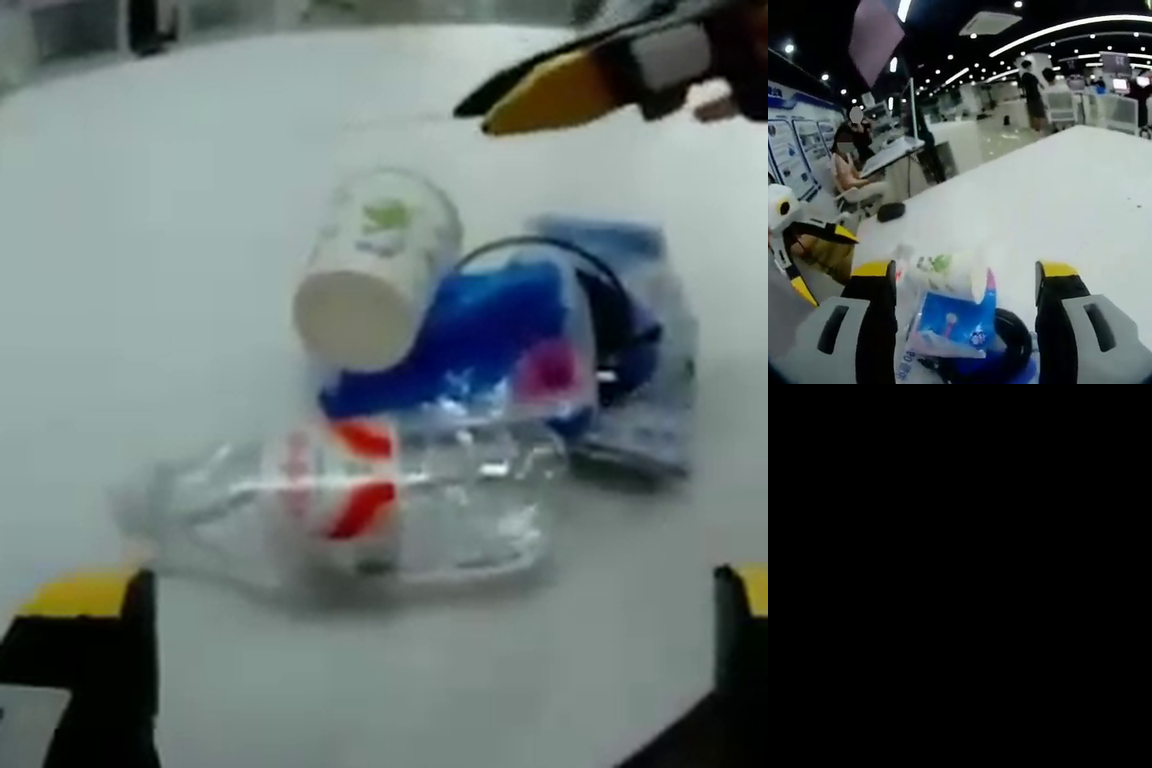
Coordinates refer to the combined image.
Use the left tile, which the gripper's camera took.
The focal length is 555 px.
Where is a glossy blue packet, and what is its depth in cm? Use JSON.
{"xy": [488, 339], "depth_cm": 25.2}
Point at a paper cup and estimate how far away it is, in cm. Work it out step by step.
Pixel: (371, 264)
Edges: (312, 244), (427, 301)
Size in the image = √((427 − 312)² + (301 − 244)²) = 128 px
True size ≈ 5.4 cm
Depth = focal length × true size ÷ size in the image = 555 × 5.4 ÷ 128 = 23.4 cm
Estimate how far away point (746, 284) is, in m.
0.385
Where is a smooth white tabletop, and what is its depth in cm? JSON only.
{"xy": [97, 225], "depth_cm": 39.7}
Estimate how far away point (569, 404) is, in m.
0.243
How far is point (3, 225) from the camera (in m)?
0.399
